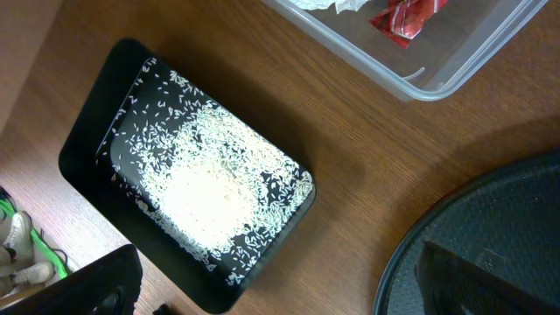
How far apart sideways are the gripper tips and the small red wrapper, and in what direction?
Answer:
That's 100 millimeters right.
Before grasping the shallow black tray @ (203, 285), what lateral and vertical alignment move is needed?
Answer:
Slide 87 millimeters left and 195 millimeters down.
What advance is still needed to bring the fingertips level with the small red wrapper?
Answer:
Approx. 195 millimeters.
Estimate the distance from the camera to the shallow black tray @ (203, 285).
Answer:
Maybe 317 millimeters.
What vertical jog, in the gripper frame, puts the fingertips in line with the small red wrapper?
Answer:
71 millimeters up in the tool frame.
